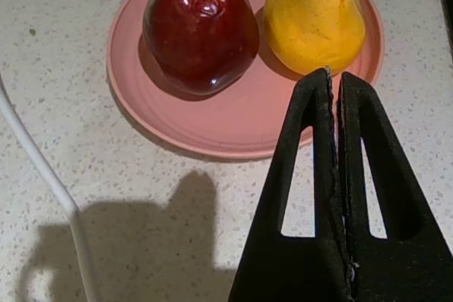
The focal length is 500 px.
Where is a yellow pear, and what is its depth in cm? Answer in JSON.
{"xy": [315, 17], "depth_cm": 31.4}
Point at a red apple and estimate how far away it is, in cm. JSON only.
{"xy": [199, 28], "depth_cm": 29.6}
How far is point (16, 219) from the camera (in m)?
0.31
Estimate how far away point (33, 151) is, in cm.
33.5
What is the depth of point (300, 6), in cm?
31.5
